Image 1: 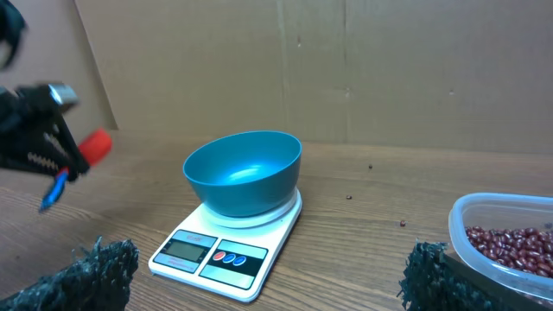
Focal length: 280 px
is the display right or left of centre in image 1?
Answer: Left
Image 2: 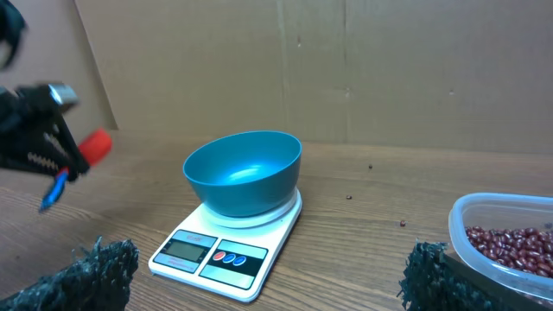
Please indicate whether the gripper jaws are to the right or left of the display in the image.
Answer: Right
